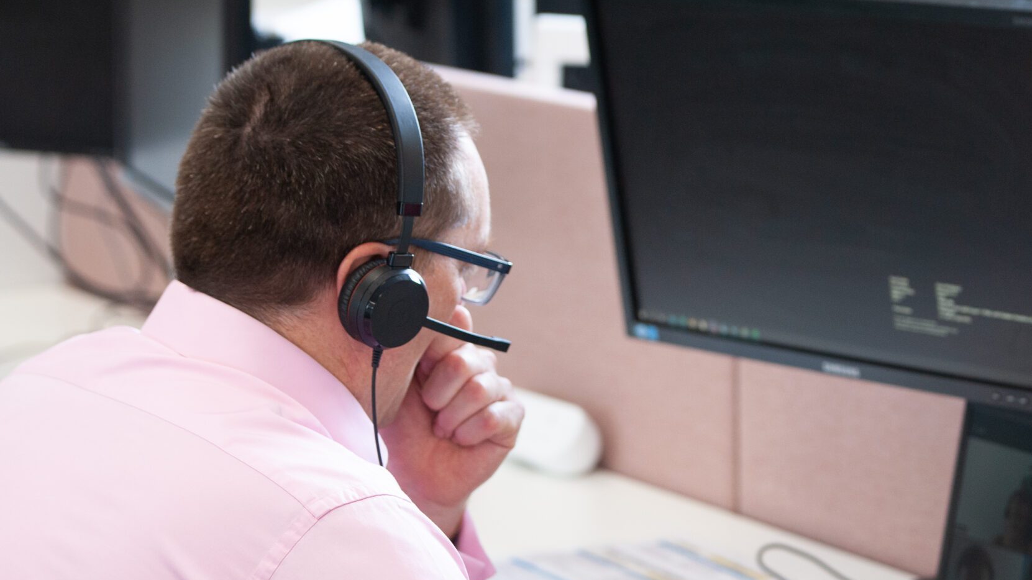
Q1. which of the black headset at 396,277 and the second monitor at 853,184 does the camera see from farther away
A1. second monitor

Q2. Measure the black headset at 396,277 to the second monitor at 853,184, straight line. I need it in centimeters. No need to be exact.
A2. 52

